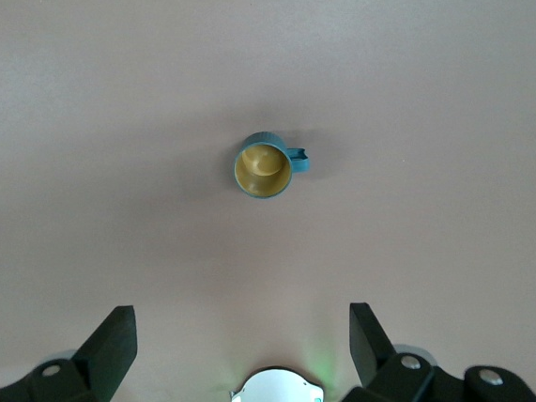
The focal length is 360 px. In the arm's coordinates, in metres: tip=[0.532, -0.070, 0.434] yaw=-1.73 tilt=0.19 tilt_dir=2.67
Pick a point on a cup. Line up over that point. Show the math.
Cup: pixel (266, 164)
Going straight down, the gripper lands at: (271, 143)
Offset right in the picture ≈ -0.011 m
Offset up in the picture ≈ -0.046 m
Picture right, in the arm's axes = (cos(yaw), sin(yaw)) = (cos(-1.73), sin(-1.73)) = (-0.159, -0.987)
Picture up, in the arm's axes = (-sin(yaw), cos(yaw)) = (0.987, -0.159)
Move = offset right * picture right + offset up * picture up = -0.011 * (-0.159, -0.987) + (-0.046) * (0.987, -0.159) = (-0.044, 0.018) m
Target = tip + move = (0.532, -0.070) + (-0.044, 0.018) = (0.488, -0.052) m
Length of the move = sqrt((-0.044)^2 + 0.018^2) = 0.048 m
Lined up to begin with (within 0.02 m)? 0.048 >= 0.02, so no
